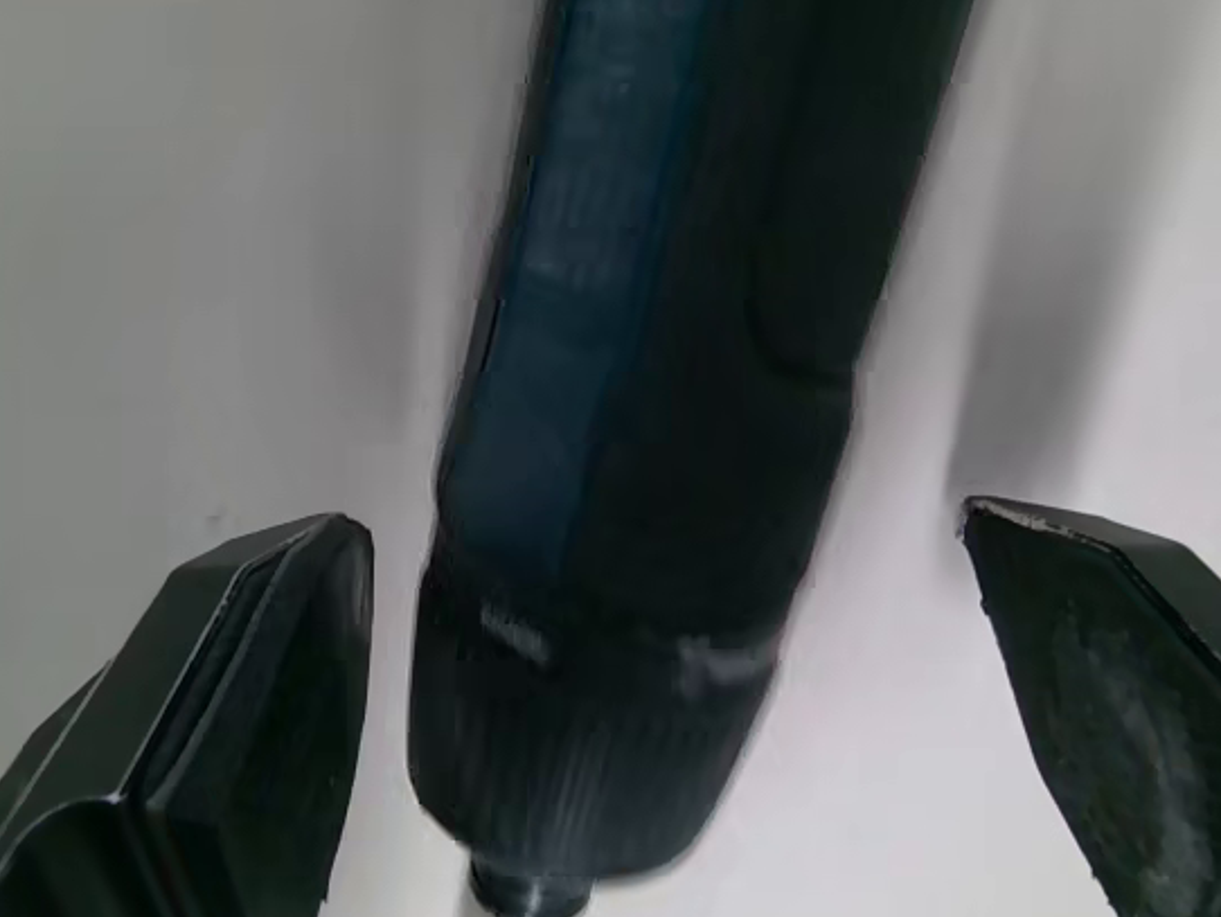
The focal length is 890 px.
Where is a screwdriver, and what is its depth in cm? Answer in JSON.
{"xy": [731, 282], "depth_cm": 7.1}
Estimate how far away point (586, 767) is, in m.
0.084
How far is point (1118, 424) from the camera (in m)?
0.100
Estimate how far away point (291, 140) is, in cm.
9.6
